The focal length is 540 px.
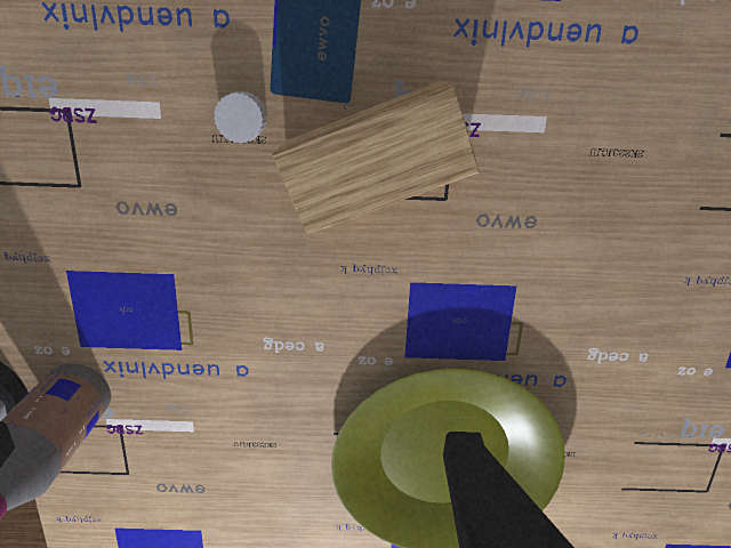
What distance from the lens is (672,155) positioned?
1.226ft

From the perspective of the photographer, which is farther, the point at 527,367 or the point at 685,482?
the point at 685,482

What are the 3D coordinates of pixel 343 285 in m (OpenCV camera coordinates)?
(-0.017, 0.009, 0.412)

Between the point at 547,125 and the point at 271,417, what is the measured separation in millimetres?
318

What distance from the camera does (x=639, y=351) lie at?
1.419 ft

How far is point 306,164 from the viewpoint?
0.320 m

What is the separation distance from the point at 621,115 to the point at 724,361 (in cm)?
22.6

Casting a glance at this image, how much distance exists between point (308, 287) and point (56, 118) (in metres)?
0.209

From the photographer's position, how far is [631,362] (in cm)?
43.7

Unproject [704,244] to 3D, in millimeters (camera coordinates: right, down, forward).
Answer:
(252, -22, 398)

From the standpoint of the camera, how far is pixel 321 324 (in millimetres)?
425

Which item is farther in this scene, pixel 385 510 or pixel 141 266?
pixel 385 510

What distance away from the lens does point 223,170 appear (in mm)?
379

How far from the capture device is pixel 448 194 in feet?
1.262

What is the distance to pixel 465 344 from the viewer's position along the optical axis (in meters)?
0.431

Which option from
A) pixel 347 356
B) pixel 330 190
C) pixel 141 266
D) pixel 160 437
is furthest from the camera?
pixel 160 437

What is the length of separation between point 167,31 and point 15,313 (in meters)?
0.251
